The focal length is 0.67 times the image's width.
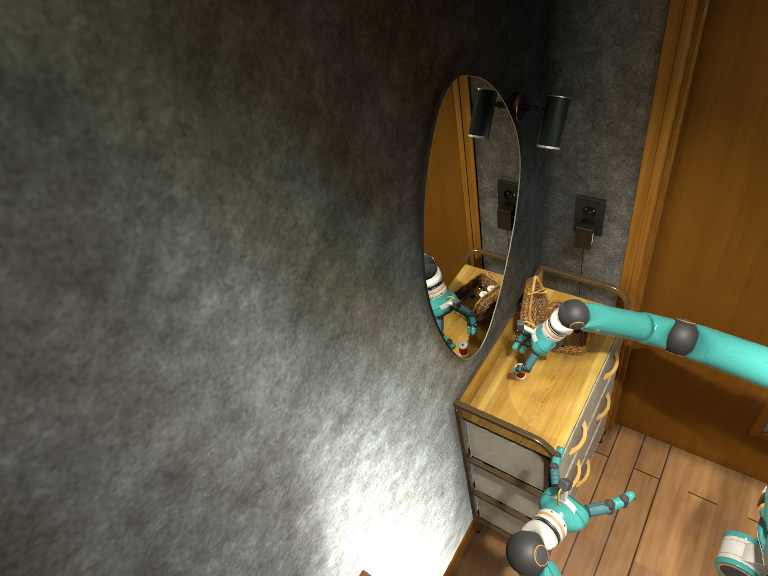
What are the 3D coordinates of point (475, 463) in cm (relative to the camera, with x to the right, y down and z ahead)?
(27.2, 52.3, 154.6)

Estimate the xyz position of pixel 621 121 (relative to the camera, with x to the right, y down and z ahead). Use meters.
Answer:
(0.574, -0.402, 1.255)

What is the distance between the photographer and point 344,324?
33.92 inches

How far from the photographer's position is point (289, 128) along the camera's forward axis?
0.639m

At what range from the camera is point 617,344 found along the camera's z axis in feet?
5.195

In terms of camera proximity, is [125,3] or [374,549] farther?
[374,549]

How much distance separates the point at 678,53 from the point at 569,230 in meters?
0.579

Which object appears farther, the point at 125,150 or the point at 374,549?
the point at 374,549

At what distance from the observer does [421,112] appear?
0.869 metres

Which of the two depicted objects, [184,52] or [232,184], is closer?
[184,52]

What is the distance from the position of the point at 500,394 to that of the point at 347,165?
0.924 meters

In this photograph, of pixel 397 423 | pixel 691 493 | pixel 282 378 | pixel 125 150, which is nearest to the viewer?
pixel 125 150

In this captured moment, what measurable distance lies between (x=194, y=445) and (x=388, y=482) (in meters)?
0.642

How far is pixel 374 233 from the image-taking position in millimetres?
857

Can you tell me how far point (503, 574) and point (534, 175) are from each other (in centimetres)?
139.5

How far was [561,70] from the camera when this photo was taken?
4.117 ft

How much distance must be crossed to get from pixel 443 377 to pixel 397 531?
421mm

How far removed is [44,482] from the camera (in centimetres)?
51.0

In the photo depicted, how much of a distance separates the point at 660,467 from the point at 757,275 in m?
0.963

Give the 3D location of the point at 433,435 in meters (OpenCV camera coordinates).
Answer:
(0.129, 0.383, 1.348)

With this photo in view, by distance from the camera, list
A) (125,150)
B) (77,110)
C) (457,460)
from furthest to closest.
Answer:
(457,460) > (125,150) > (77,110)

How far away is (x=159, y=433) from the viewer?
60.9cm

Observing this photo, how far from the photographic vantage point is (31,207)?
43.1cm
